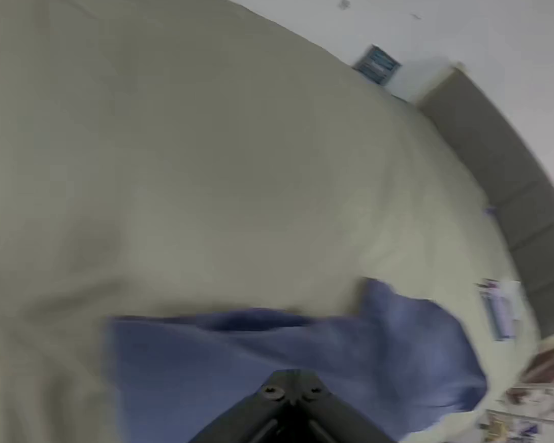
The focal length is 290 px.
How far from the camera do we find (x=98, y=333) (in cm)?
17.2

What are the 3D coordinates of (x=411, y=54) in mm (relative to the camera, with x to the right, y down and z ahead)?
(561, -736, 1028)

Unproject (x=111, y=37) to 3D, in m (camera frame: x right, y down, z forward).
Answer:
(-0.294, -0.332, 0.396)

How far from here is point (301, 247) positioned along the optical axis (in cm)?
30.0

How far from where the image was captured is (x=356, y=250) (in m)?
0.34

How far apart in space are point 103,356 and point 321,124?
18.56 inches

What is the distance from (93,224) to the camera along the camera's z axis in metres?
0.21

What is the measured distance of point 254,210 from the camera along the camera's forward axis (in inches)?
11.87

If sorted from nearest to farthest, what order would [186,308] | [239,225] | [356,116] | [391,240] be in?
[186,308] < [239,225] < [391,240] < [356,116]

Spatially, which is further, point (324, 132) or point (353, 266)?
point (324, 132)

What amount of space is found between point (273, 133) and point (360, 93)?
501mm

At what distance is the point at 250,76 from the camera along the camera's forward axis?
1.631ft

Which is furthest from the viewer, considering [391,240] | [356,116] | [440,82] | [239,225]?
[440,82]

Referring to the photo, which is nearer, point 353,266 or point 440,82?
point 353,266

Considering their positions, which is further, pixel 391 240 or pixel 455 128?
pixel 455 128

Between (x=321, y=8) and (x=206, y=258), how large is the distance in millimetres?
1033

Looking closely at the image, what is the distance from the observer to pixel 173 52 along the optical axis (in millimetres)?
441

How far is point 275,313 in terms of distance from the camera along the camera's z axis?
0.778 ft

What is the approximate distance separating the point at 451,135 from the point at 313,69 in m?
0.79

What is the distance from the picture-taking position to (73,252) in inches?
7.65

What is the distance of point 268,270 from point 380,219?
21.2 cm

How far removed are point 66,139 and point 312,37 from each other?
0.99 m

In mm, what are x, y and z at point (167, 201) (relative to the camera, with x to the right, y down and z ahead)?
(-103, -20, 261)
